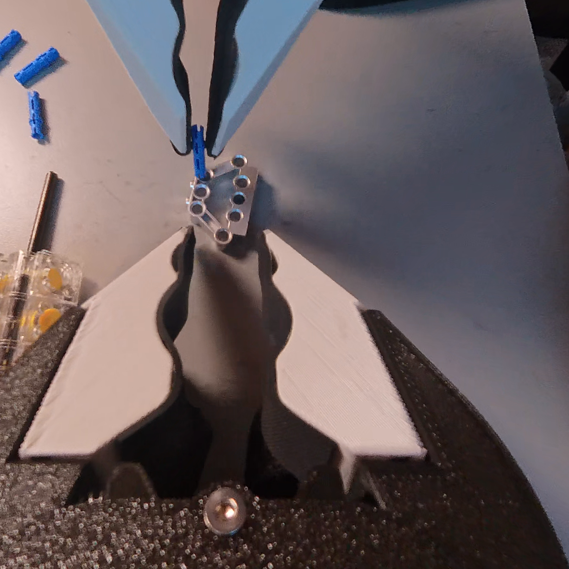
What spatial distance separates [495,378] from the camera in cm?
16.3

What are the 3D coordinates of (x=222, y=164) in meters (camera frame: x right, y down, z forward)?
(-0.029, -0.053, 0.159)

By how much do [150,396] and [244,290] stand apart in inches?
3.41

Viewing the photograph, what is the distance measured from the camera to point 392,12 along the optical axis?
20.6cm

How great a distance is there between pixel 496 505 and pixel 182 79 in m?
0.13

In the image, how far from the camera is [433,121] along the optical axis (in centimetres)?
19.1

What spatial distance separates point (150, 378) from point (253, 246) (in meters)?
0.09

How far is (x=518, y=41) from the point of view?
0.21 meters

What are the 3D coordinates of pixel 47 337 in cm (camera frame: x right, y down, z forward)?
(-5.5, 1.2, 7.9)

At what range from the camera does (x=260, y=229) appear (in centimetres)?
16.2

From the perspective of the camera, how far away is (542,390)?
165mm

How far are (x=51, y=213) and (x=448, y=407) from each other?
0.519ft

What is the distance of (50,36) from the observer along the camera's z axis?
0.17 meters

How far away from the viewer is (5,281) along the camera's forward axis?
0.12m

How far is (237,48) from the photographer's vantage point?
102mm

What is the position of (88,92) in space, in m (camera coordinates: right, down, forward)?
(-0.095, -0.092, 0.164)
